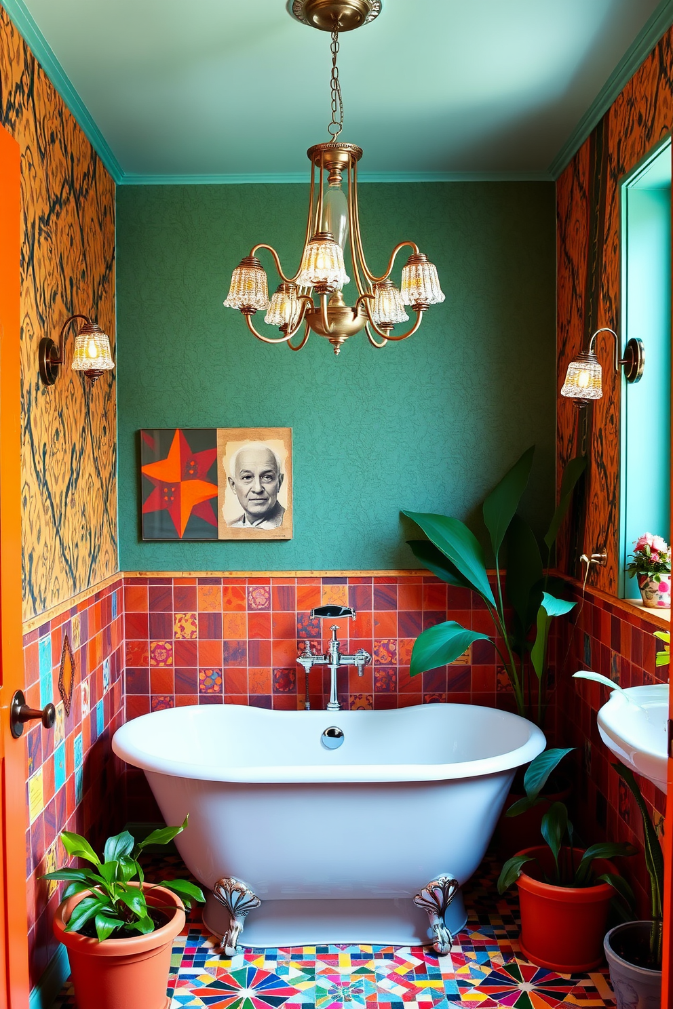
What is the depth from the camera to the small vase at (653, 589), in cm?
235.4
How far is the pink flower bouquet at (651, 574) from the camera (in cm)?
235.7
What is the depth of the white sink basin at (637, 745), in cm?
181.2
